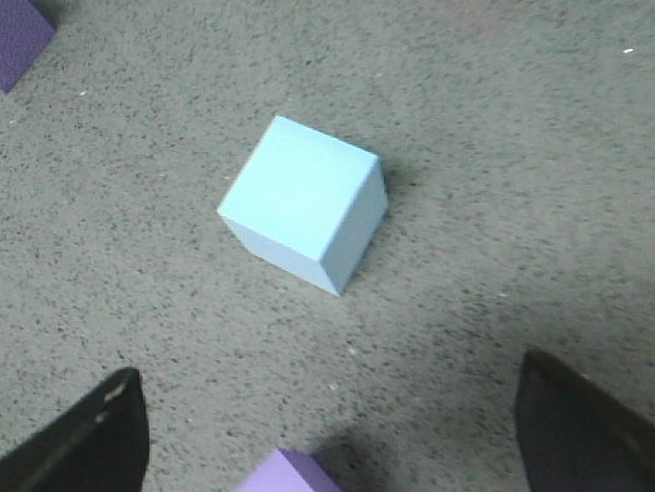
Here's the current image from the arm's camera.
<question>From the viewpoint of this shot, is point column 141, row 353 under 8 in away?
[a] No
[b] Yes</question>
<answer>a</answer>
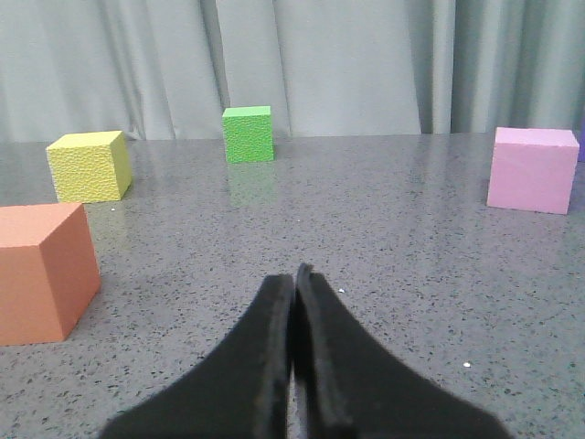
<question>From the viewpoint of this shot, is point column 161, row 318 under 4.5 in away?
[a] Yes
[b] No</question>
<answer>b</answer>
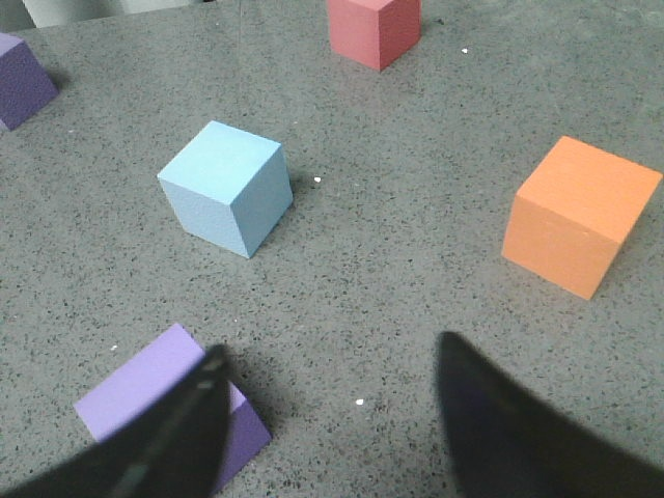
<question>From the viewpoint of this shot, is point column 252, row 107 under 35 in away?
[a] No
[b] Yes</question>
<answer>b</answer>
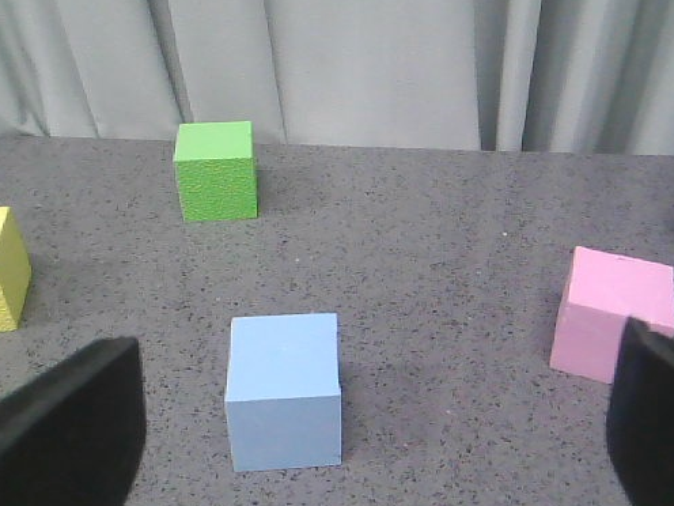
<question>From the viewpoint of this shot, is point column 4, row 23 under 58 in away?
[a] No
[b] Yes</question>
<answer>b</answer>
